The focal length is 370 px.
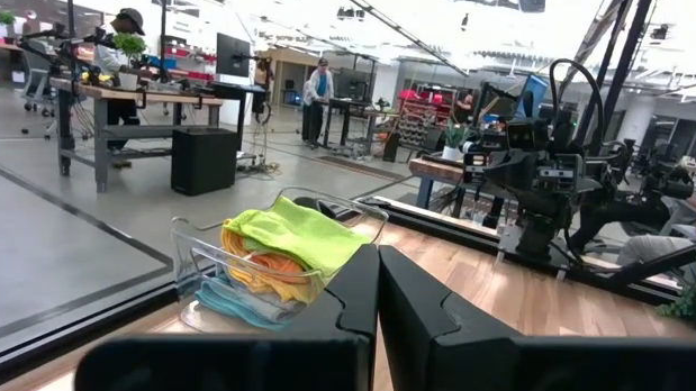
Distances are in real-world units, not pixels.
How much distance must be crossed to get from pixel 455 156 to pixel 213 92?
281.3cm

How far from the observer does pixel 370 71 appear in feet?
17.146

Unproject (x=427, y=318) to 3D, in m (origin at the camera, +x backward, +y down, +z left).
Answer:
(-0.064, 0.022, -0.014)

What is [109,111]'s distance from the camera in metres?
3.304

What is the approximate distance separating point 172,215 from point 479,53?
4.199 m

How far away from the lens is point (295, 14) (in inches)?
205.15

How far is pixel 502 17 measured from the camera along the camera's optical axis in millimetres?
4600

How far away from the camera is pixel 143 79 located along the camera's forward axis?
10.328 feet

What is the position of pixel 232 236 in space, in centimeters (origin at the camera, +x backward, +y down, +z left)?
(-42.6, 4.8, 13.5)

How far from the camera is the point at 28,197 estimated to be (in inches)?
112.26

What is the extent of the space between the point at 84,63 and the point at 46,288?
2162 mm

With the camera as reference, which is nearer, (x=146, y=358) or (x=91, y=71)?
(x=146, y=358)

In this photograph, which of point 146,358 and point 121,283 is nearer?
point 146,358

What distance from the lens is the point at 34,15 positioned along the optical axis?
12.966 ft

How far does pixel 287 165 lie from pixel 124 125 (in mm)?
1954

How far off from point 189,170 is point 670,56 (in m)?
5.299

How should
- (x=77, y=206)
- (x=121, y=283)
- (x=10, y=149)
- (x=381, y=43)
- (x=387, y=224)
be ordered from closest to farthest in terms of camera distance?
(x=387, y=224) → (x=121, y=283) → (x=77, y=206) → (x=10, y=149) → (x=381, y=43)

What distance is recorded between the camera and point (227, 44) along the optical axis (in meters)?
4.031

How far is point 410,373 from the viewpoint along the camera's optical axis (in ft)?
0.234

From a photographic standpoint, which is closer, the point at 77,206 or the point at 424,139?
the point at 77,206

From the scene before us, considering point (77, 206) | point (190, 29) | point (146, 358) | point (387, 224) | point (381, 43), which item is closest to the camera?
point (146, 358)

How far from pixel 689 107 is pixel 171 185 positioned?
5.595 m

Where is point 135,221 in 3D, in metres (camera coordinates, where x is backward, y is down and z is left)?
(-2.714, 0.198, 1.589)
